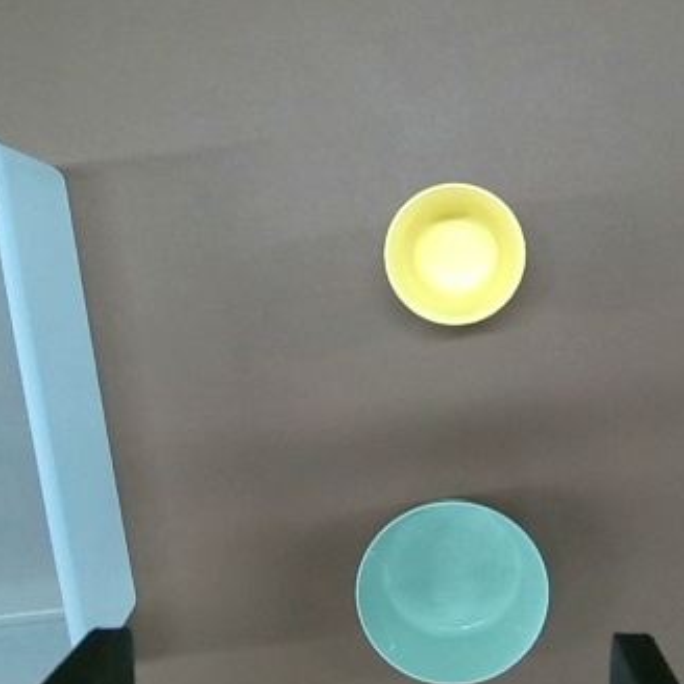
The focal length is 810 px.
Would a person facing the camera need to reach to their right to get the cup?
No
Would someone who claims the cup lies left of the image centre be mistaken?
Yes
If the photo were mistakenly rotated 180 degrees and then flipped left-to-right, which side of centre would the bowl @ (453, 593) be on, left or right?
Right
